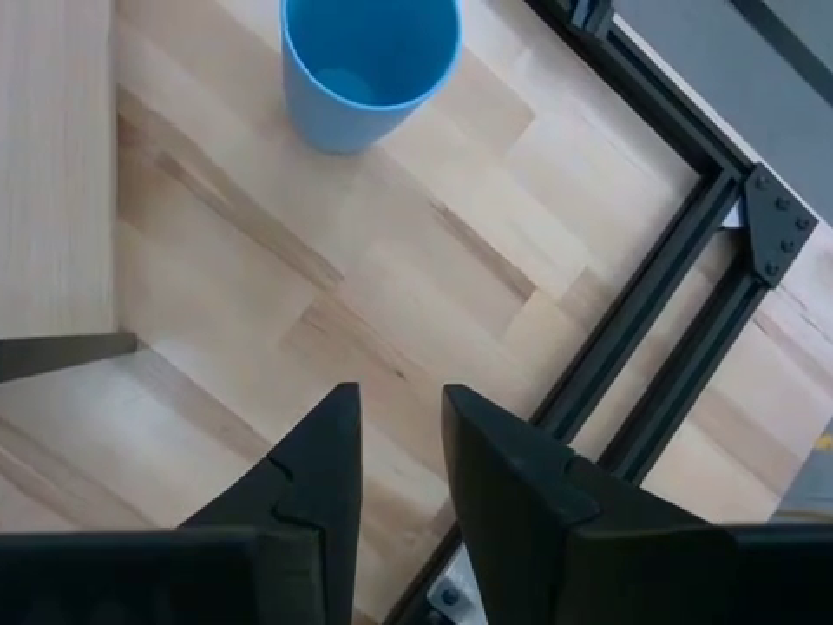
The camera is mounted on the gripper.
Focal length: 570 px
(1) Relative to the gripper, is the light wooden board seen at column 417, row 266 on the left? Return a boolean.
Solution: False
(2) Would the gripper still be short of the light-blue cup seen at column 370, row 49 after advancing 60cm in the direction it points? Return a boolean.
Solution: False
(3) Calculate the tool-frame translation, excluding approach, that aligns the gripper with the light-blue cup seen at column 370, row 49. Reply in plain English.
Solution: To line the gripper up with the light-blue cup seen at column 370, row 49 in its own frame, it should move 0.7cm to the left and 8.2cm up.
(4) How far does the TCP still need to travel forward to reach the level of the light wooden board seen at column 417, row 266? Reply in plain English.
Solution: Along the tool axis, the light wooden board seen at column 417, row 266 sits beyond the tool tip by 23.4cm.
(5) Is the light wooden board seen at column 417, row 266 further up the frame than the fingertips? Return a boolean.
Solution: True.
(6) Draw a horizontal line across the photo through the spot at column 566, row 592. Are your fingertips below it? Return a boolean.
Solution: False.
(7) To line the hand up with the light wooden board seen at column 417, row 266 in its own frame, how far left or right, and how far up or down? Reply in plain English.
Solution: In gripper coordinates, pointing the fingers straight at the light wooden board seen at column 417, row 266 calls for a shift of 2.2cm to the right and 3.9cm down.
